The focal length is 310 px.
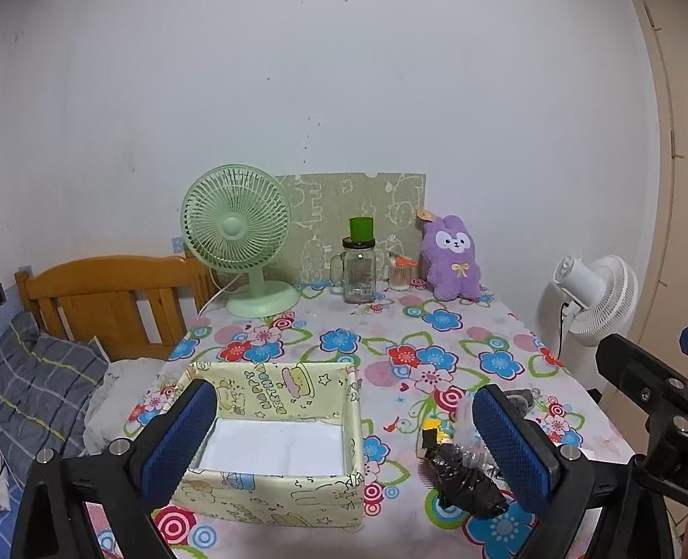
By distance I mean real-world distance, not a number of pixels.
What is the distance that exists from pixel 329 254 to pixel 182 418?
28.88 inches

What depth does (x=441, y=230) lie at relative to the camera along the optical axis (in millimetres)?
733

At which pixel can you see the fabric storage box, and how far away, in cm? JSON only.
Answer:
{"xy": [285, 450], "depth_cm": 31.3}

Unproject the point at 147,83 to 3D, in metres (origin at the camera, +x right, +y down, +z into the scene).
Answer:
(-0.535, -0.547, 0.591)

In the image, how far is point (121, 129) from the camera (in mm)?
630

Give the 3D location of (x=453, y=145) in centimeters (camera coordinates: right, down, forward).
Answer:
(28.4, -34.9, 71.4)

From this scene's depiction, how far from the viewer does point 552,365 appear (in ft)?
1.421

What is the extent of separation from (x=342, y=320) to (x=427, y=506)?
1.371 ft

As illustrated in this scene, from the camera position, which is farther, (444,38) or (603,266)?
(603,266)

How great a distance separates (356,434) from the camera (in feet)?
0.775

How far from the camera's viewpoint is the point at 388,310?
0.663m

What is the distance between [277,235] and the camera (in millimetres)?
576

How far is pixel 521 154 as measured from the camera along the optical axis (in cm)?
72.0

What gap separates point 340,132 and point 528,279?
70.6 centimetres

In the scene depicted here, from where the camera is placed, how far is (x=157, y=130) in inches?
25.57

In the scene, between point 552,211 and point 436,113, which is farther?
point 552,211

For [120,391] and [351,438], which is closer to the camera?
[351,438]

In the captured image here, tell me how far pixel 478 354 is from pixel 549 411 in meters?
0.170
